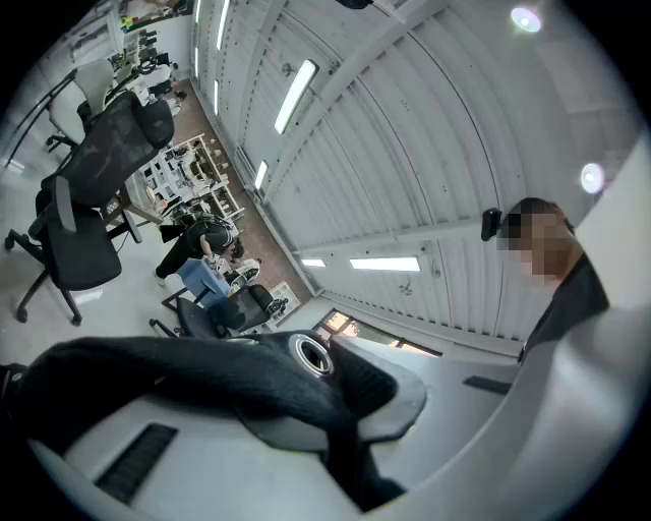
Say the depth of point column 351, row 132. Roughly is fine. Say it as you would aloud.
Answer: One hundred sixty-four centimetres.
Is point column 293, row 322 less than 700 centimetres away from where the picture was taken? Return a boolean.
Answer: True
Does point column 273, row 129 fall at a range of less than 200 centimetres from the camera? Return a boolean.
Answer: False
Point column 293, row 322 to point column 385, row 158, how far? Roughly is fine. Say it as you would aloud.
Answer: Five hundred thirty-nine centimetres.
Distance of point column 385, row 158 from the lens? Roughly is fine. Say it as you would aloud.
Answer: One hundred fifty-eight centimetres.
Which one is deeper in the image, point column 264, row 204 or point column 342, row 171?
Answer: Point column 264, row 204.
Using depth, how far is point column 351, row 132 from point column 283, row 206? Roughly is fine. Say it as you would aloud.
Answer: Three hundred fifteen centimetres.
